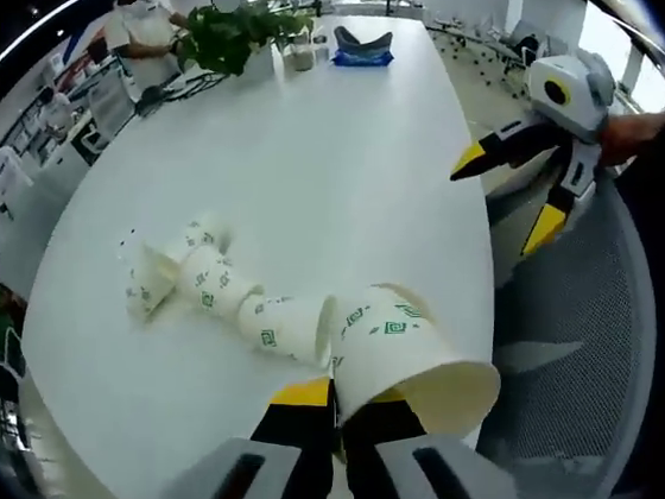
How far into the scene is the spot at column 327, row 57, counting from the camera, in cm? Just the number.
64.0

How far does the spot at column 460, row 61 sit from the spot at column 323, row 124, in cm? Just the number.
379.8

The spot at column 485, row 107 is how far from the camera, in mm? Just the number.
1883

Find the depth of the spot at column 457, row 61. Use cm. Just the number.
254.5

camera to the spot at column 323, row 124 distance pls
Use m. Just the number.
0.444

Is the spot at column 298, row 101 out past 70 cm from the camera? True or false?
false

